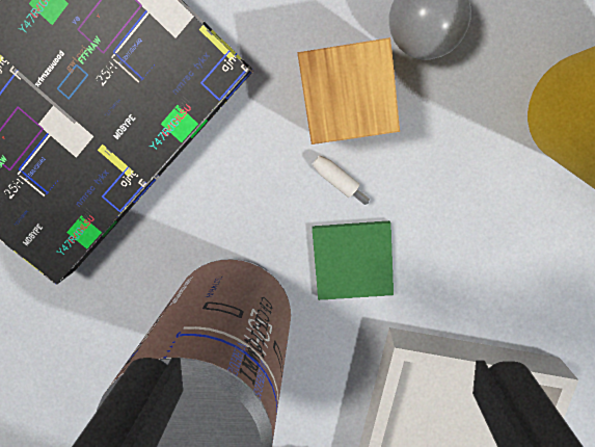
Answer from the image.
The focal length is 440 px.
Input: Are the gripper and the tile near [353, 260] aligned to within 2 cm? (yes/no)
Output: No
Input: Are the gripper and the cube near [349, 90] aligned to within 4.2 cm? (yes/no)
Output: No
Input: Are the gripper and the plug near [340, 179] aligned to within 0.9 cm? (yes/no)
Output: No
Input: Are the gripper and the can near [222, 355] aligned to within 2 cm? (yes/no)
Output: No
Input: Are the gripper and the ball near [430, 16] aligned to within 5 cm? (yes/no)
Output: No
Input: Measure how far the cup near [589, 114] is from the gripper's fingertips. Tell me briefly.
Output: approx 14.4 cm
Input: How far is the plug near [340, 179] beyond where the jaws currently end, along the gripper axis? Tell me briefly.
Output: 14.7 cm or so.
